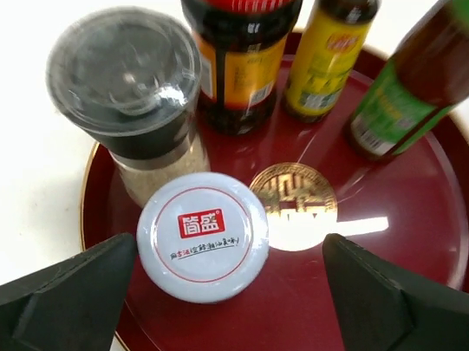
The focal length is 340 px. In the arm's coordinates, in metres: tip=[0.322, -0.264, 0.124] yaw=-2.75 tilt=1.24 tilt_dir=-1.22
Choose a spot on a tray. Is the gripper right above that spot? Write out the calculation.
Tray: at (264, 347)
Where the gripper would land: (226, 244)
Gap right in the picture ≈ 0.033 m
Gap up in the picture ≈ -0.047 m
Picture right, in the arm's axes = (cos(yaw), sin(yaw)) = (cos(-2.75), sin(-2.75)) = (-0.924, -0.382)
Picture up, in the arm's axes = (-sin(yaw), cos(yaw)) = (0.382, -0.924)
Move = gap right * picture right + gap up * picture up = 0.033 * (-0.924, -0.382) + (-0.047) * (0.382, -0.924) = (-0.048, 0.031) m
Goal = tip + move = (0.322, -0.264) + (-0.048, 0.031) = (0.274, -0.233) m
Distance to move = sqrt((-0.048)^2 + 0.031^2) = 0.057 m
Lined up (within 0.02 m)? 0.057 >= 0.02, so no
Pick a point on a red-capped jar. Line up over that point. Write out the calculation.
Red-capped jar: at (241, 28)
Where the gripper would land: (226, 244)
Gap right in the picture ≈ 0.005 m
Gap up in the picture ≈ 0.102 m
Picture right, in the arm's axes = (cos(yaw), sin(yaw)) = (cos(-2.75), sin(-2.75)) = (-0.924, -0.382)
Picture up, in the arm's axes = (-sin(yaw), cos(yaw)) = (0.382, -0.924)
Move = gap right * picture right + gap up * picture up = 0.005 * (-0.924, -0.382) + 0.102 * (0.382, -0.924) = (0.034, -0.096) m
Goal = tip + move = (0.322, -0.264) + (0.034, -0.096) = (0.356, -0.360) m
Distance to move = sqrt(0.034^2 + (-0.096)^2) = 0.102 m
Lined up already (within 0.02 m)? 0.102 >= 0.02, so no
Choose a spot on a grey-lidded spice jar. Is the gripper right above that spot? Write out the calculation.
Grey-lidded spice jar: at (124, 67)
Where the gripper would land: (226, 244)
Gap right in the picture ≈ -0.044 m
Gap up in the picture ≈ 0.061 m
Picture right, in the arm's axes = (cos(yaw), sin(yaw)) = (cos(-2.75), sin(-2.75)) = (-0.924, -0.382)
Picture up, in the arm's axes = (-sin(yaw), cos(yaw)) = (0.382, -0.924)
Move = gap right * picture right + gap up * picture up = -0.044 * (-0.924, -0.382) + 0.061 * (0.382, -0.924) = (0.064, -0.040) m
Goal = tip + move = (0.322, -0.264) + (0.064, -0.040) = (0.386, -0.304) m
Distance to move = sqrt(0.064^2 + (-0.040)^2) = 0.075 m
Lined up (within 0.02 m)? 0.075 >= 0.02, so no
